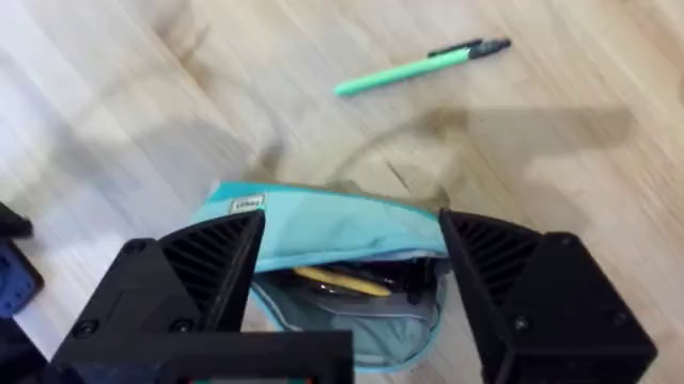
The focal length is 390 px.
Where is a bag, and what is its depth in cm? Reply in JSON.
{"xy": [328, 227], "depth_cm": 29.4}
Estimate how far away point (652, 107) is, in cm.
29.9
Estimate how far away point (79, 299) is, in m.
0.43
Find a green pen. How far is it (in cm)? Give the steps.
Position in the image: (478, 48)
Edges: (335, 89), (509, 39)
Size in pixels = sqrt((509 - 335)^2 + (89 - 39)^2) = 181 px
Physical size: about 14.5 cm
Depth = focal length * physical size / size in pixels = 390 * 14.5 / 181 = 31.2 cm
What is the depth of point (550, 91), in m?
0.31
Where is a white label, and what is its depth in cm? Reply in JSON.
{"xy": [252, 202], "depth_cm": 33.1}
